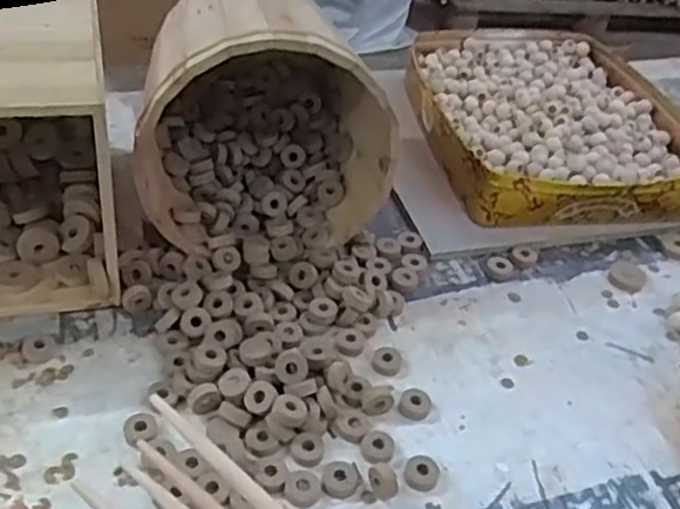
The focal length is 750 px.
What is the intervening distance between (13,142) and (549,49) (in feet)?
2.279

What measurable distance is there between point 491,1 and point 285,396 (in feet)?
7.616

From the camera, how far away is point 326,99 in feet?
2.590

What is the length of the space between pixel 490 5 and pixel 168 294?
7.383 feet

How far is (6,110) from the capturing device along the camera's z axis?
51.1cm

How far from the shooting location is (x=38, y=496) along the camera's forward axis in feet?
1.668

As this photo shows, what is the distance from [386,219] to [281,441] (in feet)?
1.029

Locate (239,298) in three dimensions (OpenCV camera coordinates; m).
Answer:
(-0.088, 0.039, 0.651)

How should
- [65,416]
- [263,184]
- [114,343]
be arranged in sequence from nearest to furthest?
[65,416]
[114,343]
[263,184]

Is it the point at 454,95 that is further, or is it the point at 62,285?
the point at 454,95

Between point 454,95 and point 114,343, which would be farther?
point 454,95

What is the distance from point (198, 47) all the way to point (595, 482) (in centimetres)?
46.0

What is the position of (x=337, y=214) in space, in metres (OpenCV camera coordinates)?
(-0.003, -0.040, 0.732)

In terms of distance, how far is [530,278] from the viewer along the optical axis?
2.437 feet

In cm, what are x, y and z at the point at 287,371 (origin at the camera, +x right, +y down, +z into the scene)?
(-4.1, 9.1, 58.4)

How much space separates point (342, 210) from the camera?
730 mm

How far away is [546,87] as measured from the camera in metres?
0.929

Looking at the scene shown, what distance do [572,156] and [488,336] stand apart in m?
0.253

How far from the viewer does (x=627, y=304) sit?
728 millimetres

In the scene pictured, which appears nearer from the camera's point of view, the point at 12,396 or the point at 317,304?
the point at 12,396

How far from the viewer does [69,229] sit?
668 millimetres

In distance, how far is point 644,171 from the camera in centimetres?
82.1

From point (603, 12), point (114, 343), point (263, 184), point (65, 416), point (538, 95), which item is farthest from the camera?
point (603, 12)
